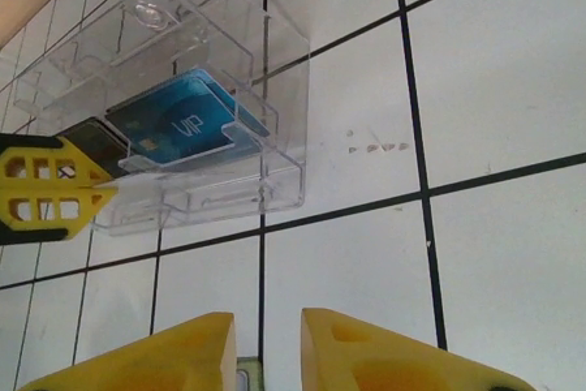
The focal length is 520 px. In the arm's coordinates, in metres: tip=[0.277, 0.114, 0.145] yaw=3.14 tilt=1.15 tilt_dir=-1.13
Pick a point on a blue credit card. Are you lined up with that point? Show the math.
Blue credit card: at (172, 123)
Where the gripper would land, going straight down: (533, 376)
Error right in the picture ≈ -0.135 m
Error up in the picture ≈ 0.136 m
Picture right, in the arm's axes = (cos(yaw), sin(yaw)) = (cos(3.14), sin(3.14)) = (-1.000, 0.002)
Picture up, in the arm's axes = (-sin(yaw), cos(yaw)) = (-0.002, -1.000)
Move = error right × picture right + error up × picture up = -0.135 × (-1.000, 0.002) + 0.136 × (-0.002, -1.000) = (0.135, -0.136) m
Goal = tip + move = (0.277, 0.114) + (0.135, -0.136) = (0.412, -0.022) m
Length of the move = √(0.135² + (-0.136)²) = 0.192 m
Lined up (within 0.02 m)? 0.192 ≥ 0.02, so no
